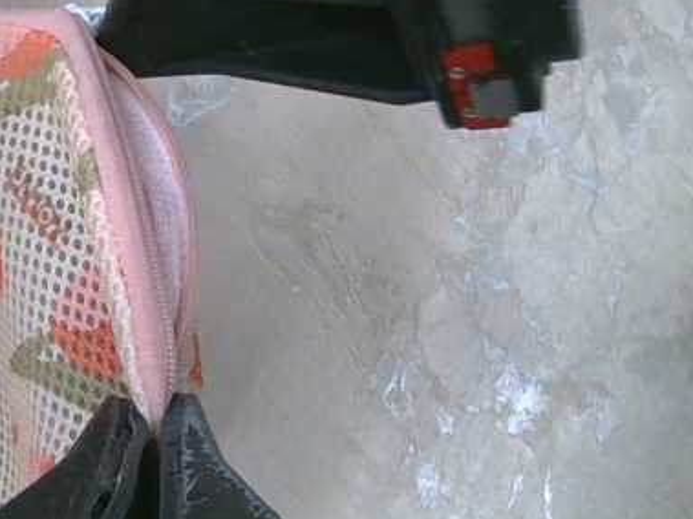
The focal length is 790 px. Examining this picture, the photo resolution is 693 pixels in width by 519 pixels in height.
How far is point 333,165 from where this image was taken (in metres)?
0.31

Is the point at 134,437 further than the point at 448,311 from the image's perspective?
No

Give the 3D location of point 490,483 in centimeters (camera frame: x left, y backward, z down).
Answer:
(-4.9, -29.0, 7.9)

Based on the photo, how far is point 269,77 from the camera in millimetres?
161

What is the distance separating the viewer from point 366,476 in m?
0.28

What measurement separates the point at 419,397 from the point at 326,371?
0.04 meters

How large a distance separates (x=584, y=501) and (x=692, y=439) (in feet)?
0.15

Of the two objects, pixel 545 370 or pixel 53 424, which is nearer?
pixel 53 424

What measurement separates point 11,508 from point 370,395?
0.21 metres

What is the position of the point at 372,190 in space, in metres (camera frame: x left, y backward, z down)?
(-0.008, -0.307, -0.026)

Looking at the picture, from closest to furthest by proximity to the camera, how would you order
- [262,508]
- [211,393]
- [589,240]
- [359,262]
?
[262,508], [211,393], [359,262], [589,240]

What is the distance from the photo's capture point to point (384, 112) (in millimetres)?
315

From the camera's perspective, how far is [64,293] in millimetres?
151

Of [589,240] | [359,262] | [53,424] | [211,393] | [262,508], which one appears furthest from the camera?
[589,240]

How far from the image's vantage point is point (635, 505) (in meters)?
0.30

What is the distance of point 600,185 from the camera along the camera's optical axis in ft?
1.07

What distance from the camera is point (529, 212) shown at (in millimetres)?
317

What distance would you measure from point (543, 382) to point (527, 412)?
13 millimetres

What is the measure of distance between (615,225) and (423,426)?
10.9 centimetres

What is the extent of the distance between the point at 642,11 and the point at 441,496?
212 mm

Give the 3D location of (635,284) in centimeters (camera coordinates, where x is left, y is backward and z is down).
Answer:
(-10.6, -31.9, 1.0)

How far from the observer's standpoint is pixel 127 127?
151 millimetres

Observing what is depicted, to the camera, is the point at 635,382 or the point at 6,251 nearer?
the point at 6,251
